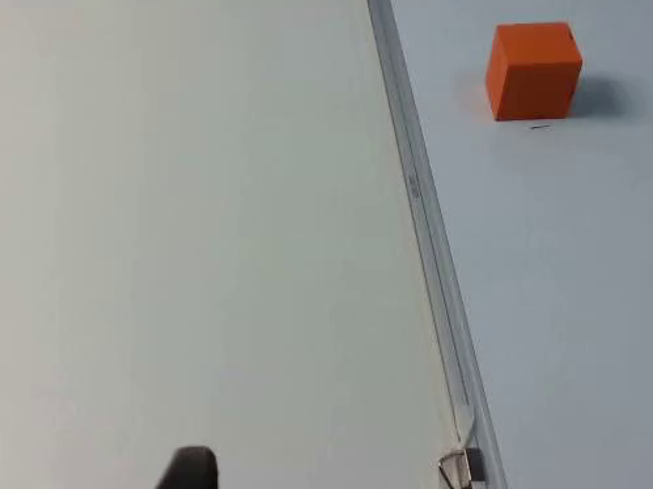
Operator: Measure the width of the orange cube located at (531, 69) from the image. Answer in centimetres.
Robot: 6.4 centimetres or so.
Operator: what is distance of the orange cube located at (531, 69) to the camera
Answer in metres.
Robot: Roughly 0.545 metres.
